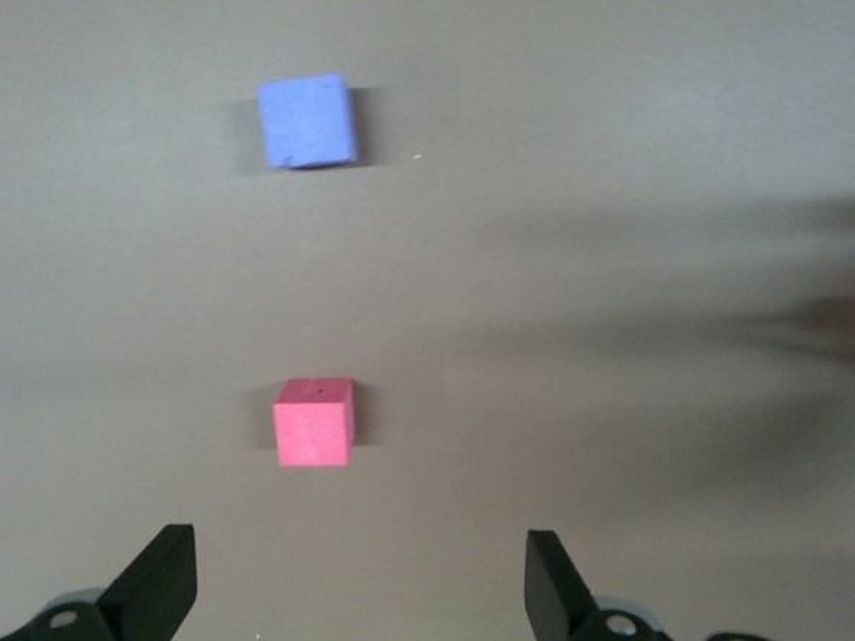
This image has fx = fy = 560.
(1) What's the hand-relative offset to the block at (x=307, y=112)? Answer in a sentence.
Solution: I can touch the block at (x=307, y=112) with my fingertips by moving 0.055 meters to the left, 0.212 meters up and 0.261 meters forward.
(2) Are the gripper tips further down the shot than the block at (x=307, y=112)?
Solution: Yes.
